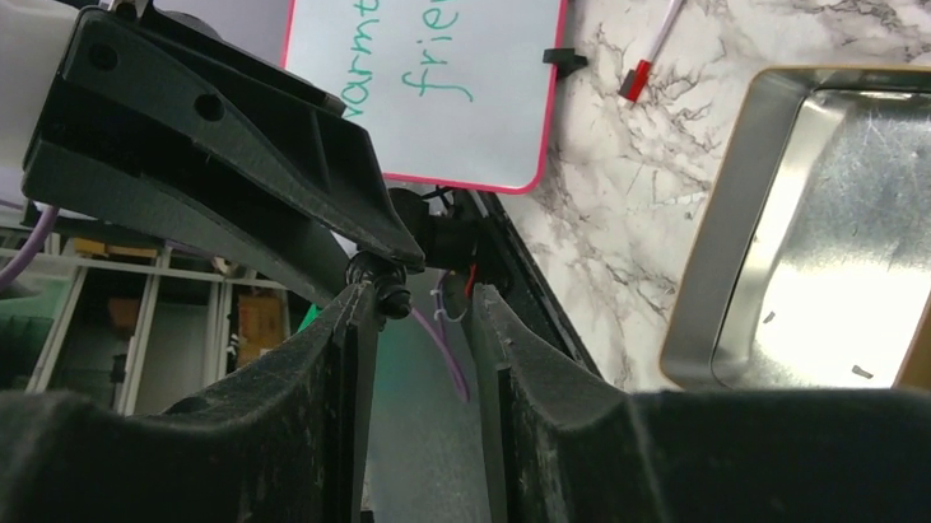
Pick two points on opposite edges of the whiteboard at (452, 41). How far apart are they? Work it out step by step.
Actual span ≈ 27.7 cm
Edge pixels: (291, 19), (542, 54)
Apparent span = √((542 - 291)² + (54 - 19)²) = 253 px
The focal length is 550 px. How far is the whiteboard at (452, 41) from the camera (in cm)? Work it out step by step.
Depth = focal length × actual span / apparent span = 550 × 27.7 / 253 = 60.2 cm
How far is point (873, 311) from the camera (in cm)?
27.8
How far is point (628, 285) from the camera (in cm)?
43.9
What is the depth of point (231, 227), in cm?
17.6
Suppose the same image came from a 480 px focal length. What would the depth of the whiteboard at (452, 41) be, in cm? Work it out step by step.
Depth = focal length × actual span / apparent span = 480 × 27.7 / 253 = 52.6 cm
